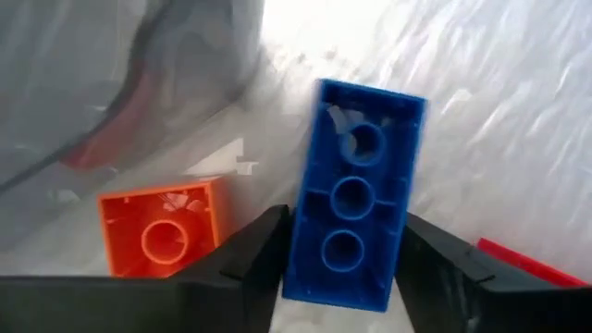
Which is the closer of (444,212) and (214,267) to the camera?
(214,267)

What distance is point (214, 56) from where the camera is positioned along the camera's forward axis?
10.1cm

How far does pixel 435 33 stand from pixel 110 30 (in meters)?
0.111

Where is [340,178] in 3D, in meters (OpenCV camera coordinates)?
(0.012, 0.003, 0.088)

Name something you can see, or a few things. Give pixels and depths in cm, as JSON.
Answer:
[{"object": "blue brick", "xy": [353, 217], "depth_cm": 8.4}]

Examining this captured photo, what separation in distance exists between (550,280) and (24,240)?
7.20 inches

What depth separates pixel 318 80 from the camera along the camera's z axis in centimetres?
10.4

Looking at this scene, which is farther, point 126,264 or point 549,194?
point 549,194

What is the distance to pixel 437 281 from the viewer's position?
69mm

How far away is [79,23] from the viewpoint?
97 mm

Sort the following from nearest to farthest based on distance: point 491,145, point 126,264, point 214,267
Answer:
point 214,267, point 126,264, point 491,145

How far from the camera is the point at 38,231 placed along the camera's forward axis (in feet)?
0.332

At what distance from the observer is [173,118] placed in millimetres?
102

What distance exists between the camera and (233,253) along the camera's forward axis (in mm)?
70

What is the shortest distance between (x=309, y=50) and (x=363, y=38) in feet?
0.064

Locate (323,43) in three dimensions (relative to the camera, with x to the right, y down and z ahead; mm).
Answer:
(9, -44, 104)

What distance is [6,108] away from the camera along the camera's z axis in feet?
0.320
